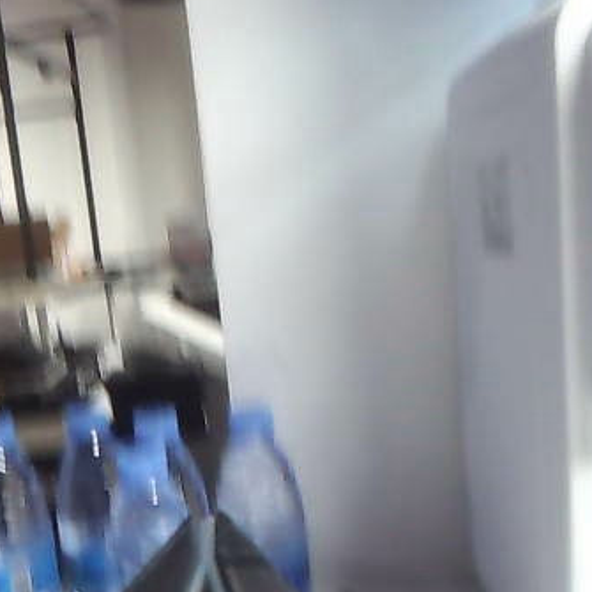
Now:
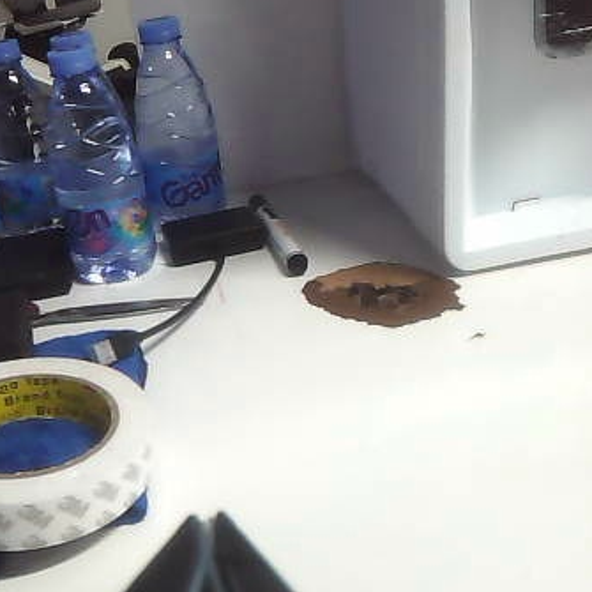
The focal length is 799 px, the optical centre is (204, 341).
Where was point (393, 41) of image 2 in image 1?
[512, 481]
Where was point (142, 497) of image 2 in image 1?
out of view
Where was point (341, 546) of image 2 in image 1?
out of view
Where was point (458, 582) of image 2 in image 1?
out of view
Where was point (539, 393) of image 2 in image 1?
out of view
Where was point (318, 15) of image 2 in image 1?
[433, 407]
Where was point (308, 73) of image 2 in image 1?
[420, 464]
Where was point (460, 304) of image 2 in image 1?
out of view
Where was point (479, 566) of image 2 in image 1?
out of view
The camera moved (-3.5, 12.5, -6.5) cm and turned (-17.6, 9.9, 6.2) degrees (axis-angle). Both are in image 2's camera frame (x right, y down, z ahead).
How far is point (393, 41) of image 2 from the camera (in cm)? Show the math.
In image 1: (512, 481)
Lens distortion: small
Corrected for the turn = (512, 481) rotated by (17.6, -9.9, -6.2) degrees = (361, 207)
Parallax in y = 207 − 41 = 166 px
Pixels from centre = 207 − 341 = -134 px
Depth = (focal length × move down − pixels from centre × move ahead) ÷ parallax = (799 × 12.5 − (-134) × (-6.5)) ÷ 166 = (9987.5 − 871) ÷ 166 = 9116.5 ÷ 166 = 54.9 cm
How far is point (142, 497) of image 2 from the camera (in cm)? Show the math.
In image 1: out of view, so can't triangulate
Estimated depth ≈ 38.0 cm
